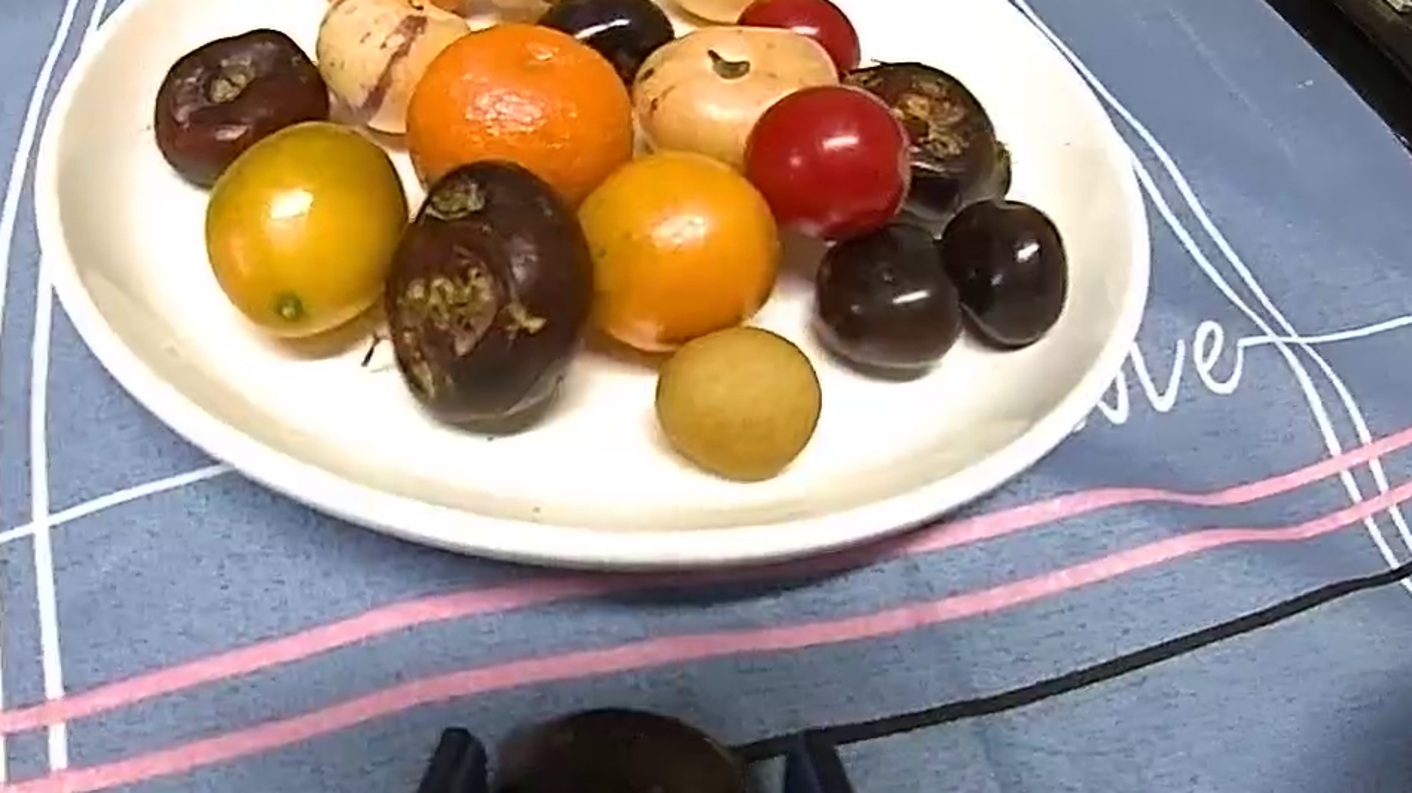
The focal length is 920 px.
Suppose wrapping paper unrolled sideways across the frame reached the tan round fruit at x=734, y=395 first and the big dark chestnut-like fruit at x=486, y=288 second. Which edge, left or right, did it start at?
Right.
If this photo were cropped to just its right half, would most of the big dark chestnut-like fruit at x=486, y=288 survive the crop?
No.
